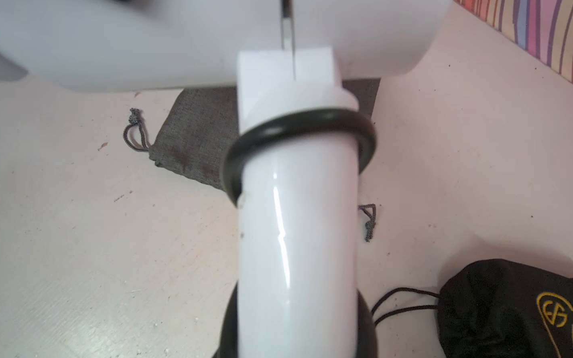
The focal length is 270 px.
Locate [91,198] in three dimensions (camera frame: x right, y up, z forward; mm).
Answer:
(-185, -18, 262)

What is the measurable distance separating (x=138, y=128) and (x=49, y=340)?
192 millimetres

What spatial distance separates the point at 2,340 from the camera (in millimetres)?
214

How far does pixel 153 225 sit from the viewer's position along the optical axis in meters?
0.26

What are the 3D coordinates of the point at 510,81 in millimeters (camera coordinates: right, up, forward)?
(300, 120, 358)

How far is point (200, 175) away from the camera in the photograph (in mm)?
270

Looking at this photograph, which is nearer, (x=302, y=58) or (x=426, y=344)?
(x=302, y=58)

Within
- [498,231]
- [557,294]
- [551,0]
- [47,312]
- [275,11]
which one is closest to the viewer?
[275,11]

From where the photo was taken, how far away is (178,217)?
10.23 inches

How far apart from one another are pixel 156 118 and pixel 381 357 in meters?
0.31

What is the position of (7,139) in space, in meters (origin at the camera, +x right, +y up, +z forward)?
(-0.276, 0.035, 0.279)

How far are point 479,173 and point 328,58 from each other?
311 millimetres

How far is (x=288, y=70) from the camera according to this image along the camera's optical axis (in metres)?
0.07

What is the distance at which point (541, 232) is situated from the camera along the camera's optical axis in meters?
0.28

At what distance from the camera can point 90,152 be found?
0.917 ft

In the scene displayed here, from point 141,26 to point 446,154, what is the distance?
326 millimetres

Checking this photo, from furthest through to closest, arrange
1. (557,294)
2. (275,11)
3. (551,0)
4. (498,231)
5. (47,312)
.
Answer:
(551,0), (498,231), (47,312), (557,294), (275,11)

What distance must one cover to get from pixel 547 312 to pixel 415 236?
4.29 inches

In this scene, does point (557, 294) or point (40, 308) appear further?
point (40, 308)

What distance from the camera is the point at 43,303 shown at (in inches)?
8.89

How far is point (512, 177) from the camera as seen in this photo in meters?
0.30

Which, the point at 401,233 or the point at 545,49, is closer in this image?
the point at 401,233

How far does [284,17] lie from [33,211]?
30.4 cm
